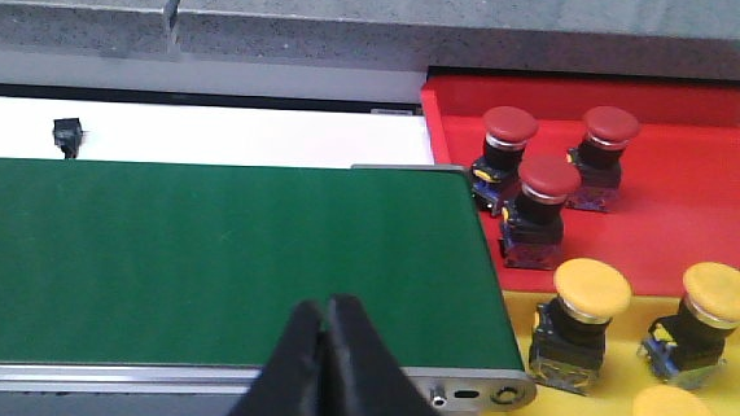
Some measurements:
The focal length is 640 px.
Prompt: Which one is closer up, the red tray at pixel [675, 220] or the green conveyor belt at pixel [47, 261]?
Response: green conveyor belt

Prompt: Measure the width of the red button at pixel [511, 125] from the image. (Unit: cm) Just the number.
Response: 3.6

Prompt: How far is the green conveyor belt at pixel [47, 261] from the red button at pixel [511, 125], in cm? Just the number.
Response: 30.8

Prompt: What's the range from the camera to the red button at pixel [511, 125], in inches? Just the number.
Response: 17.6

